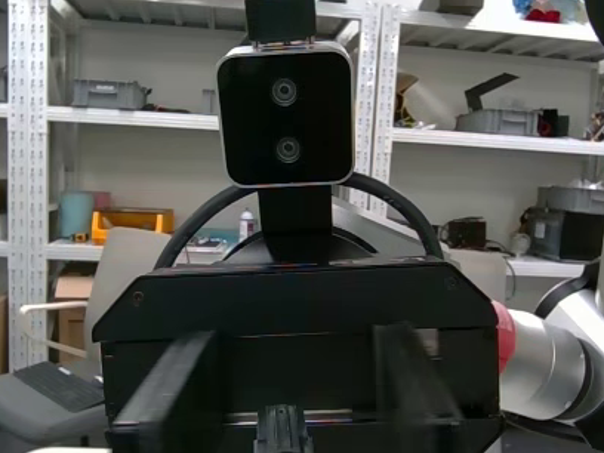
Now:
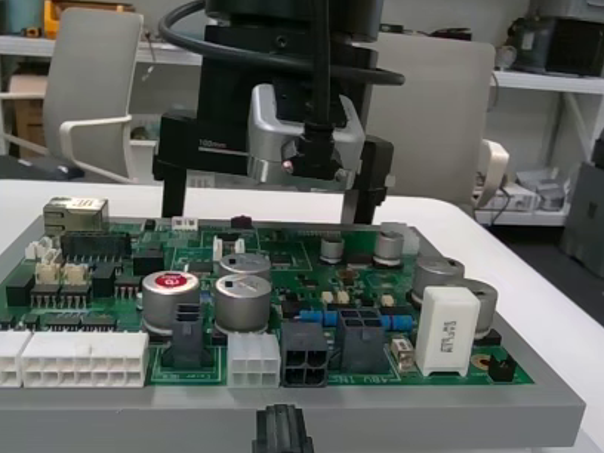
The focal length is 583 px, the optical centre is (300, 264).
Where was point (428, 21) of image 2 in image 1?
[444, 212]
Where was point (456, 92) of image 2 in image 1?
hidden
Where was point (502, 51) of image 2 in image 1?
[517, 238]
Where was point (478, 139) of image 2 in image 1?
hidden
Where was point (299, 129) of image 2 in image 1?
out of view
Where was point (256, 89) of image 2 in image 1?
out of view
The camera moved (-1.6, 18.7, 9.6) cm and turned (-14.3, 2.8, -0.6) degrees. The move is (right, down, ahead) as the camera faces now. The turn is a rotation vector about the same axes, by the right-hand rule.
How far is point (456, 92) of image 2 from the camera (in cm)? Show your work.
In image 1: hidden, so can't triangulate
Estimated depth ≈ 185.6 cm
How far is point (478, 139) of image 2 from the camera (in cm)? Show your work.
In image 1: hidden, so can't triangulate
Estimated depth ≈ 186.6 cm
